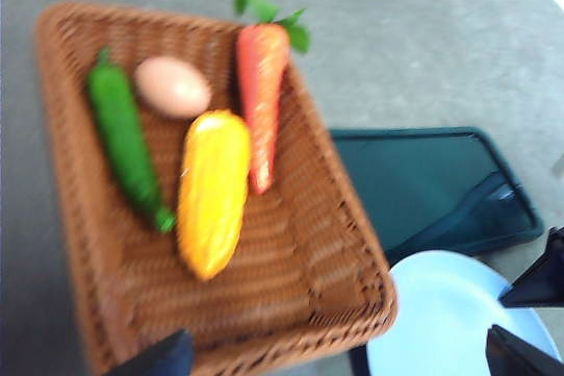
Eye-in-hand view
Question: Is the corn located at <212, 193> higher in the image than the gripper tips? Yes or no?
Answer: yes

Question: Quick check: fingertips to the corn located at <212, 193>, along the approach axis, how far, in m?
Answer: ~0.208 m

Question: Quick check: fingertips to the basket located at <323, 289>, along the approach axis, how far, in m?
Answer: ~0.220 m

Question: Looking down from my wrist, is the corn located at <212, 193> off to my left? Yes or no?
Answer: yes

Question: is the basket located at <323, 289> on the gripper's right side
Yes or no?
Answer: no

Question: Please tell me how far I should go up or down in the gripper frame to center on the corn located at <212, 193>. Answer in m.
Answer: down: 0.021 m

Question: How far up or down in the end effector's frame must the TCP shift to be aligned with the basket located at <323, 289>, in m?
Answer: down: 0.102 m

